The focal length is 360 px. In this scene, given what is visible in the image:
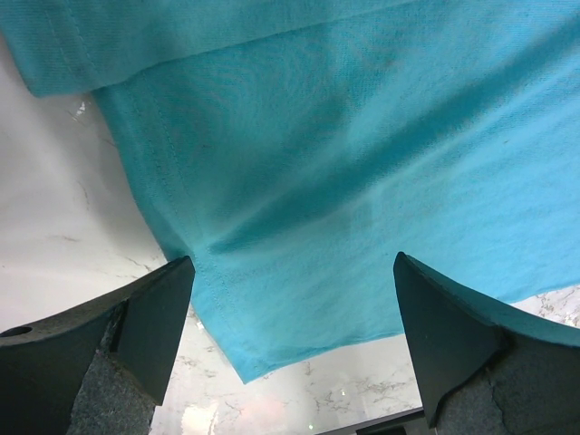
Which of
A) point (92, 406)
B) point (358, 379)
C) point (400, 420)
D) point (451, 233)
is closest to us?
point (92, 406)

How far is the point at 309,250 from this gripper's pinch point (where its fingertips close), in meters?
0.020

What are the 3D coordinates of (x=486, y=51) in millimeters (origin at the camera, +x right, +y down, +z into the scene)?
(63, -56, 116)

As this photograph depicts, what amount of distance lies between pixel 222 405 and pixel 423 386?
0.203 metres

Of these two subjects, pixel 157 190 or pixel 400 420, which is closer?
pixel 157 190

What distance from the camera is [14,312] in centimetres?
16.4

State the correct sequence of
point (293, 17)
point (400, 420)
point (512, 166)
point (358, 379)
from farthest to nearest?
point (400, 420) → point (358, 379) → point (512, 166) → point (293, 17)

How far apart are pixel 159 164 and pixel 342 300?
0.411 ft

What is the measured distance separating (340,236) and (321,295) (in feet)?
0.150

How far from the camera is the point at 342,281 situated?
7.44 inches

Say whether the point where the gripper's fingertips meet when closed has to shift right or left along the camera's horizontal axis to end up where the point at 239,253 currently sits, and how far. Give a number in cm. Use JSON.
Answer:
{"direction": "left", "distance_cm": 2.3}

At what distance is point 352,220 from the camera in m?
0.159

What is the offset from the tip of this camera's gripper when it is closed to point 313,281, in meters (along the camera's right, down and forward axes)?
(0.011, 0.014, 0.035)

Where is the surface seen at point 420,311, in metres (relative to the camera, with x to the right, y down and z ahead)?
(0.042, 0.031, 0.118)

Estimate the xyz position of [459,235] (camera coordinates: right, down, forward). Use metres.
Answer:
(0.084, 0.008, 0.181)

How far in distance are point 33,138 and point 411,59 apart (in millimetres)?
124

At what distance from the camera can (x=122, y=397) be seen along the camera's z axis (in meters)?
0.090

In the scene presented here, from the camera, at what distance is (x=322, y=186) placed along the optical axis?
0.143 meters

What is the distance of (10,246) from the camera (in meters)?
0.139

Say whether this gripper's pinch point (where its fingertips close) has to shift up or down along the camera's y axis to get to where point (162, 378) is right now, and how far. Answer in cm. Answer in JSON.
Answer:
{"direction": "down", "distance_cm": 3.4}

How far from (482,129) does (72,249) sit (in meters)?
0.172

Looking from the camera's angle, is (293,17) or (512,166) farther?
(512,166)

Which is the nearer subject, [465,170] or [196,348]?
[465,170]

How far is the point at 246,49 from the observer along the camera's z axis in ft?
0.339

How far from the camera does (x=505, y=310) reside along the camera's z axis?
0.087m

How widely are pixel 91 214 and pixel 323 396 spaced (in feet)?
0.781

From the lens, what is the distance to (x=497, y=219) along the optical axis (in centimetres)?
17.7
